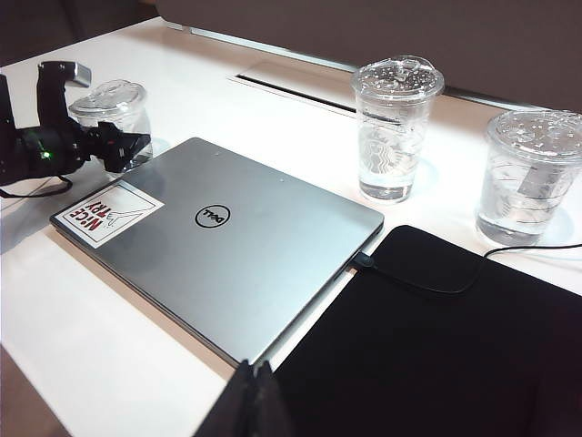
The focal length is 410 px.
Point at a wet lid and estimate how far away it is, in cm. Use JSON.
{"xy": [401, 77], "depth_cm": 43.3}
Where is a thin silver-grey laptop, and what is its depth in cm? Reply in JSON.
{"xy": [229, 241], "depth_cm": 43.8}
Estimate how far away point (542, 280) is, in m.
0.40
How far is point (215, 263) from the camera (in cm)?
41.5
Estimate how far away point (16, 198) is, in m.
0.55
